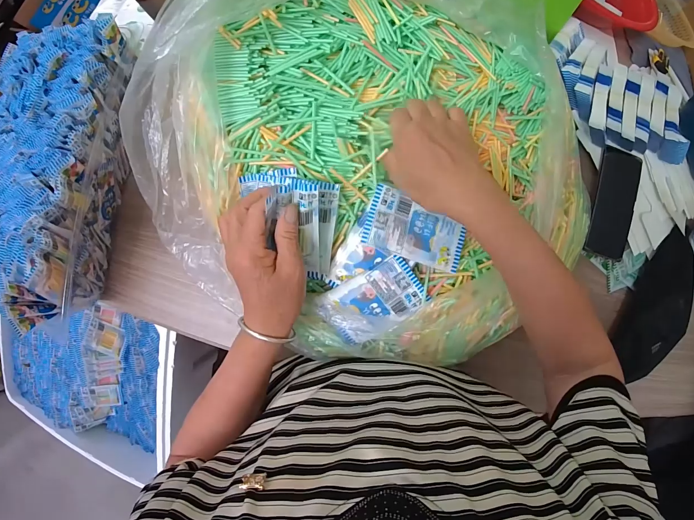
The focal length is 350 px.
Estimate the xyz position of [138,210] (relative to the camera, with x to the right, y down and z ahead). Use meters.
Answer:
(-0.322, -0.076, 0.462)

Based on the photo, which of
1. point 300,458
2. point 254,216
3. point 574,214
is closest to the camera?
point 300,458

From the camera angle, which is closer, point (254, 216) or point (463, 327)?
point (254, 216)

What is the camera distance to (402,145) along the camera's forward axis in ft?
1.042

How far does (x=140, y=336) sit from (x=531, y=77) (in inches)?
31.48

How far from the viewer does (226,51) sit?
1.010 feet

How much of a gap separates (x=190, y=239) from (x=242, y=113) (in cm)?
15.1

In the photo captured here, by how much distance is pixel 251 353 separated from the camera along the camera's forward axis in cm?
32.0

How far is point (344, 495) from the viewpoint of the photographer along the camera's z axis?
18.4 cm

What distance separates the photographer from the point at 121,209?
457mm

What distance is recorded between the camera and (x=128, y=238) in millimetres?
460

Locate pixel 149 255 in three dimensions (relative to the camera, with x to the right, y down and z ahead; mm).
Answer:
(-298, -6, 462)

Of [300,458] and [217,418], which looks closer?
[300,458]

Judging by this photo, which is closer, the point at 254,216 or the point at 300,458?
the point at 300,458

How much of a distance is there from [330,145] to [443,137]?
122 millimetres

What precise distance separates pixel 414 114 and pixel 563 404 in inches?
12.37

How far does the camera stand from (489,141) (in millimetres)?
375

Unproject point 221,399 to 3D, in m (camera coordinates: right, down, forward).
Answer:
(-0.128, 0.144, 0.318)

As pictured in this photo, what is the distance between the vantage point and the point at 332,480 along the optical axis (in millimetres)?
193

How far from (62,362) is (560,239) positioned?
0.925m

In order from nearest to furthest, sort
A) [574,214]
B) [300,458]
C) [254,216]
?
[300,458], [254,216], [574,214]

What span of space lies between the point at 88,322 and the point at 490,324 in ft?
2.304

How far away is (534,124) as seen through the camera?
35.4cm
